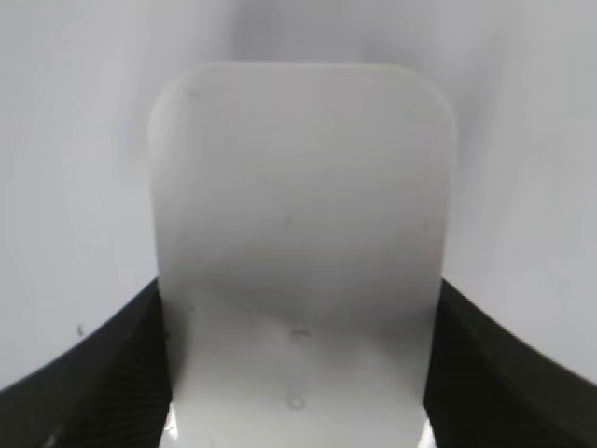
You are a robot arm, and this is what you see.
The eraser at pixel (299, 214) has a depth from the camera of 9.4 centimeters.
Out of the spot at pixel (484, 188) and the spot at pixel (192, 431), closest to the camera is the spot at pixel (192, 431).
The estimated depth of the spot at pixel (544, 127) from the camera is 21.3 centimeters.
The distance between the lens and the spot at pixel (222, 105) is 8.9 centimeters.
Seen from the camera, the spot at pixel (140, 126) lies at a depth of 20.0 centimeters.
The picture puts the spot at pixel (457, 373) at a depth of 8.9 centimeters.
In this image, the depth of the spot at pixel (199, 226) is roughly 9.5 centimeters.
